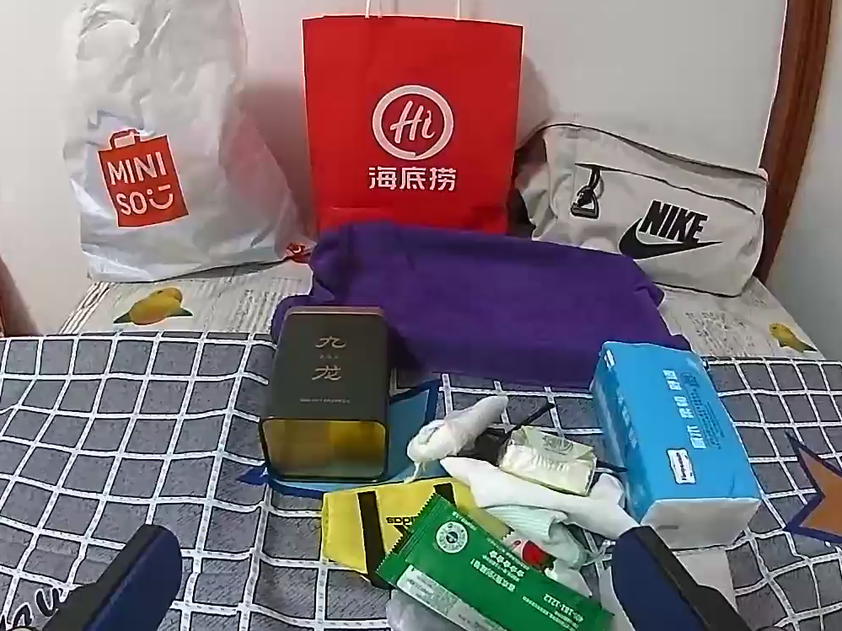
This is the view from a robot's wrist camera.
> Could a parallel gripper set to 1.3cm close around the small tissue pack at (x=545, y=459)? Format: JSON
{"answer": false}
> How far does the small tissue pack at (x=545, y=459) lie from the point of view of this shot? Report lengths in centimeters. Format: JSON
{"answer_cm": 28.6}
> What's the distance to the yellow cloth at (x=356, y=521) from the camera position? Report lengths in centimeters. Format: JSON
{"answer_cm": 29.0}
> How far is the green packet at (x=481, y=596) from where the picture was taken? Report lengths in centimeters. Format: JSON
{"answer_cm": 25.5}
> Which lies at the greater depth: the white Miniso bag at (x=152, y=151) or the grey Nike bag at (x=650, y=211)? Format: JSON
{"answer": "grey Nike bag"}
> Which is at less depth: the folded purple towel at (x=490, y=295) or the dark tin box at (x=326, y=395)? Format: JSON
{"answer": "dark tin box"}
